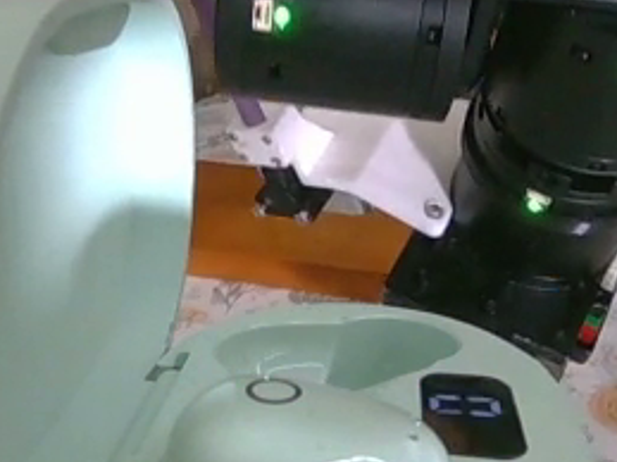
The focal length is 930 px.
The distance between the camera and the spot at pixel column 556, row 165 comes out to 10 inches.
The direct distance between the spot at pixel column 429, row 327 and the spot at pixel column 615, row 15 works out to 5 inches.
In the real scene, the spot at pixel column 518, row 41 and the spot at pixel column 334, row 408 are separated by 7 inches, point to point.
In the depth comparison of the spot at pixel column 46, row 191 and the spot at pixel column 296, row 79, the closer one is the spot at pixel column 46, row 191.
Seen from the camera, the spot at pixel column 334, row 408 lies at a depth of 3 inches.
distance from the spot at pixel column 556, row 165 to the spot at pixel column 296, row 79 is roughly 3 inches
